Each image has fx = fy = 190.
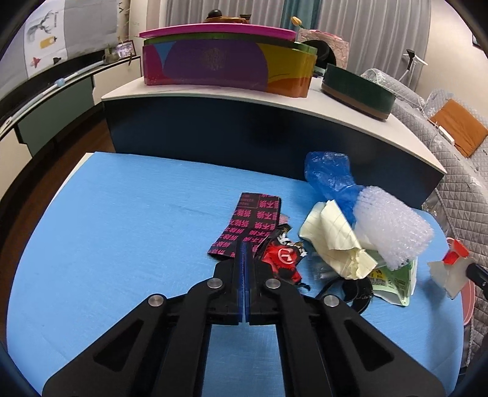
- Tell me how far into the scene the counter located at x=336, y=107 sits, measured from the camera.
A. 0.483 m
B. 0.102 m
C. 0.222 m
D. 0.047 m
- C
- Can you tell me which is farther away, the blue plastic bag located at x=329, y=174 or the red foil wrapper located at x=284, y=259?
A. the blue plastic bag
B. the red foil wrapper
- A
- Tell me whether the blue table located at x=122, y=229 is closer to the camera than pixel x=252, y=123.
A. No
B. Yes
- B
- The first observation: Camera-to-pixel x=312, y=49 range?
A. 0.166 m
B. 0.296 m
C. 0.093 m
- A
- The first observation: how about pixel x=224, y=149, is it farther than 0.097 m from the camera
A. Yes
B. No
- A
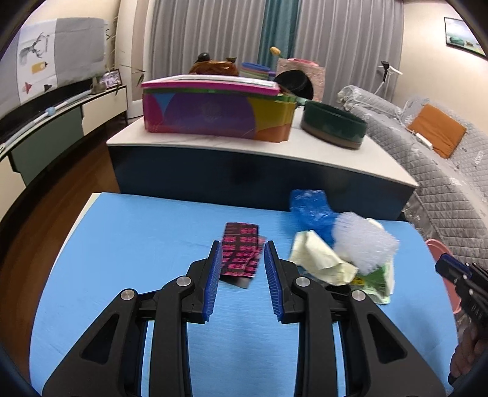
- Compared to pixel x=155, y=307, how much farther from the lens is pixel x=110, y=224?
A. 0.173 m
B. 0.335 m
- A
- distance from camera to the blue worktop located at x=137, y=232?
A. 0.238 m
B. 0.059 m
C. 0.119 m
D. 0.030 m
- A
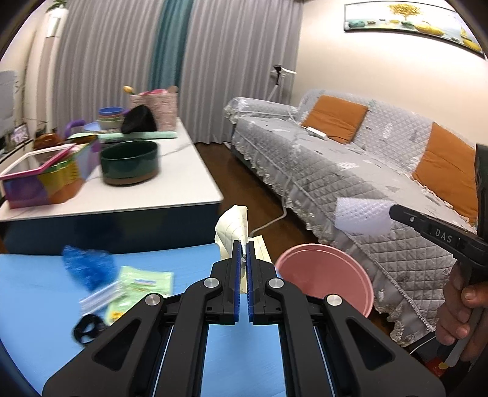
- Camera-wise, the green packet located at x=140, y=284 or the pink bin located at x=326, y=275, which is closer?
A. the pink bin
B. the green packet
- B
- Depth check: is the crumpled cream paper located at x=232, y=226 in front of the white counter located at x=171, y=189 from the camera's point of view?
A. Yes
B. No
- A
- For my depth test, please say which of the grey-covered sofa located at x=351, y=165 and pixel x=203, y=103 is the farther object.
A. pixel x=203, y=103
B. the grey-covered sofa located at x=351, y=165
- A
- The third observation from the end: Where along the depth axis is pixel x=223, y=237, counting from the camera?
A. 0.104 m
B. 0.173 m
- B
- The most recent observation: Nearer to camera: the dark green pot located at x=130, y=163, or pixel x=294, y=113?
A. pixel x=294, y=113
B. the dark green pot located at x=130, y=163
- B
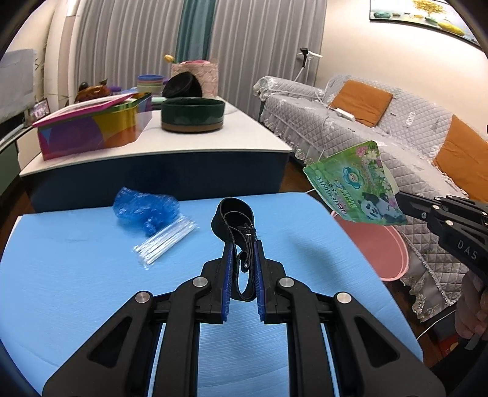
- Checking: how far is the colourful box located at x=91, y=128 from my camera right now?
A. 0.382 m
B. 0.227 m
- B
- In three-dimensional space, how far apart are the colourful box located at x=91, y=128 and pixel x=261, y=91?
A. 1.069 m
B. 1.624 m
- B
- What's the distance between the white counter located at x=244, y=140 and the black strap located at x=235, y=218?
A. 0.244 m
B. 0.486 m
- A
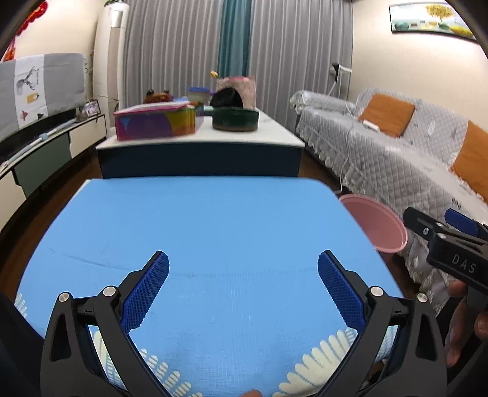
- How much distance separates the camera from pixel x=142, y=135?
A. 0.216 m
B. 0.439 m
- B
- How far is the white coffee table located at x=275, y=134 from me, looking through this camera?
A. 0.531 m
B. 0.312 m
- A
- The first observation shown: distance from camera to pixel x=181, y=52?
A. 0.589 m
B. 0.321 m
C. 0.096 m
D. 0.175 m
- D
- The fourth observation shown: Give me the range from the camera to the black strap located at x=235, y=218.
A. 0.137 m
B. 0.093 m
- A
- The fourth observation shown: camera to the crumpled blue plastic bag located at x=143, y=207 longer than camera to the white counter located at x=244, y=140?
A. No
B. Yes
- A
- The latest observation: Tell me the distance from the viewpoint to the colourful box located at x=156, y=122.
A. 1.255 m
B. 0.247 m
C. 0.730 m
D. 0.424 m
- D
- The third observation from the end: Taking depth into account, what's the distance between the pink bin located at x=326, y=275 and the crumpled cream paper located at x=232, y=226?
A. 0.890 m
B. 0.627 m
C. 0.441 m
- C
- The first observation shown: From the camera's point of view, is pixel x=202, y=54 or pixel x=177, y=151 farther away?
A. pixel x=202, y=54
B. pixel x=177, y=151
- B
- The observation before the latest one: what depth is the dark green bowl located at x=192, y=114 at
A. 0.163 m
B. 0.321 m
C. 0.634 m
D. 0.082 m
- B
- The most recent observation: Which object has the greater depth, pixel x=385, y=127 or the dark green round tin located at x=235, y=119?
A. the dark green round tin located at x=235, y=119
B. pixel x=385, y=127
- B
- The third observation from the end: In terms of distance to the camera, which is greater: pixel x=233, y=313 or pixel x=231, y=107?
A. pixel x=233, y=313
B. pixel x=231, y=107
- B
